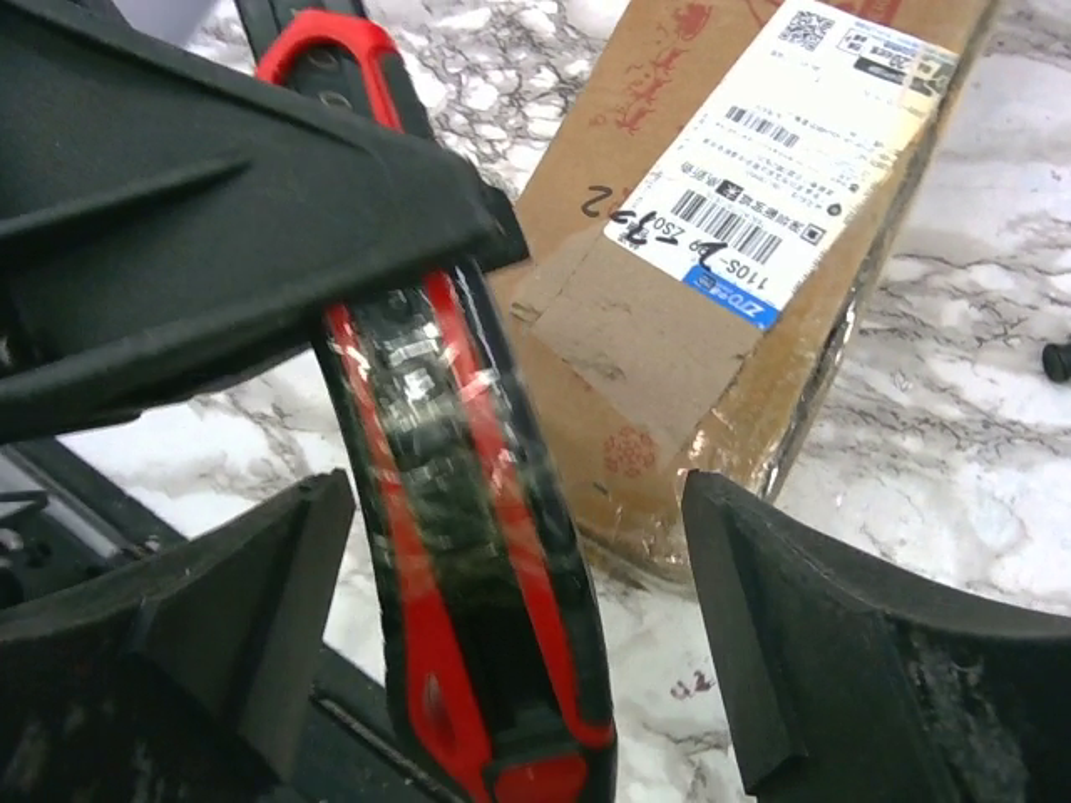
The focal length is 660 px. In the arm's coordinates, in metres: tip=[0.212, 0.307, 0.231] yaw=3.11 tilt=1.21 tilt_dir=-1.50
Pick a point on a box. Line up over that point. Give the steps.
Box: at (712, 209)
Spot straight below the gripper: (515, 492)
Offset right in the picture ≈ 0.051 m
Offset up in the picture ≈ 0.121 m
Picture right, in the arm's axes = (cos(yaw), sin(yaw)) = (cos(3.11), sin(3.11)) = (-1.000, 0.032)
Picture up, in the arm's axes = (-sin(yaw), cos(yaw)) = (-0.032, -1.000)
Move = offset right * picture right + offset up * picture up = 0.051 * (-1.000, 0.032) + 0.121 * (-0.032, -1.000) = (-0.055, -0.119) m
Goal = tip + move = (0.212, 0.307) + (-0.055, -0.119) = (0.157, 0.188) m
Distance to move = sqrt((-0.055)^2 + (-0.119)^2) = 0.131 m
Lined up to begin with (within 0.02 m)? 0.131 >= 0.02, so no
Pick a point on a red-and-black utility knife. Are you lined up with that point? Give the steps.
Red-and-black utility knife: at (492, 631)
Spot straight below the gripper: (515, 492)
Offset right in the picture ≈ 0.007 m, ignoring height (the point only appears left of the landing spot because of the viewpoint)
Offset up in the picture ≈ -0.030 m
Picture right, in the arm's axes = (cos(yaw), sin(yaw)) = (cos(3.11), sin(3.11)) = (-1.000, 0.032)
Picture up, in the arm's axes = (-sin(yaw), cos(yaw)) = (-0.032, -1.000)
Move = offset right * picture right + offset up * picture up = 0.007 * (-1.000, 0.032) + (-0.030) * (-0.032, -1.000) = (-0.006, 0.030) m
Goal = tip + move = (0.212, 0.307) + (-0.006, 0.030) = (0.206, 0.337) m
Distance to move = sqrt((-0.006)^2 + 0.030^2) = 0.031 m
Lined up (within 0.02 m)? 0.031 >= 0.02, so no
